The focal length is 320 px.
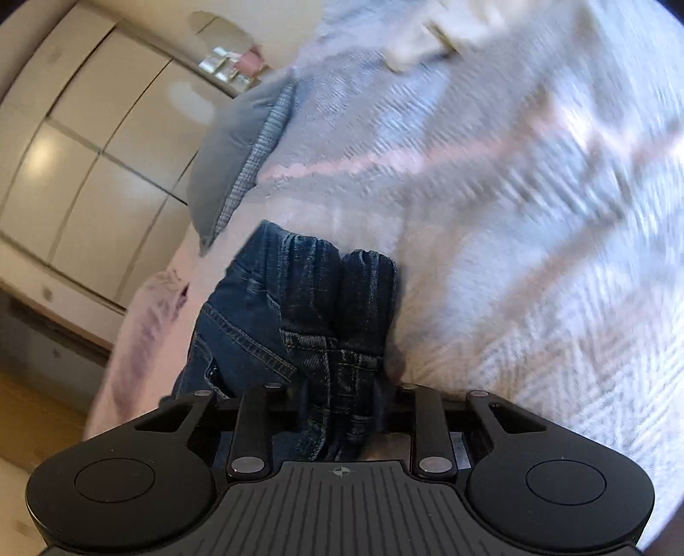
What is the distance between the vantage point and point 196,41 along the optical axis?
145.8 centimetres

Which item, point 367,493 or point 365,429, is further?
point 365,429

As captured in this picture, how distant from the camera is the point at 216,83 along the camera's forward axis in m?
1.779

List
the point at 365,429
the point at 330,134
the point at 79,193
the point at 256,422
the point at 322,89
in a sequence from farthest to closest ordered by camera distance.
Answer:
the point at 79,193 > the point at 322,89 > the point at 330,134 > the point at 365,429 > the point at 256,422

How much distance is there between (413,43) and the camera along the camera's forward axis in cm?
24.5

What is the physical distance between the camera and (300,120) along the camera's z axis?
524mm

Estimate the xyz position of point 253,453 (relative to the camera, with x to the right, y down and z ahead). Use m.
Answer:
(-0.019, 0.034, 0.061)

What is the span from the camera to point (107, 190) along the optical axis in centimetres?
165.4

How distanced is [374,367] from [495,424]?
0.069 meters

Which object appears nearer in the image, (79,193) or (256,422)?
(256,422)

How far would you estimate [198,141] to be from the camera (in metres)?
1.860

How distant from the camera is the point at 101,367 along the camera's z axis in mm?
2693

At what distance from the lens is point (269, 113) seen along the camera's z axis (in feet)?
1.907

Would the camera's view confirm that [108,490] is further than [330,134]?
No

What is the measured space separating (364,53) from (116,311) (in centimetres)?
228.3

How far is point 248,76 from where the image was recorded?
1663mm

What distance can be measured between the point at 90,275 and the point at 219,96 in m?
1.553

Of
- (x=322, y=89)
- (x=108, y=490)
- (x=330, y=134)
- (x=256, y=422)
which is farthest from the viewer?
(x=322, y=89)

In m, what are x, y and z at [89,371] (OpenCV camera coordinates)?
(-2.725, 0.808, 2.595)

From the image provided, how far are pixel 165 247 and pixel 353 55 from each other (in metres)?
1.975

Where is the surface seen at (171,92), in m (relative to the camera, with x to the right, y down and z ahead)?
(-1.178, -1.407, 1.652)

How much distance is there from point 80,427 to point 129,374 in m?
2.044

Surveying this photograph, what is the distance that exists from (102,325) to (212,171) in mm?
1913
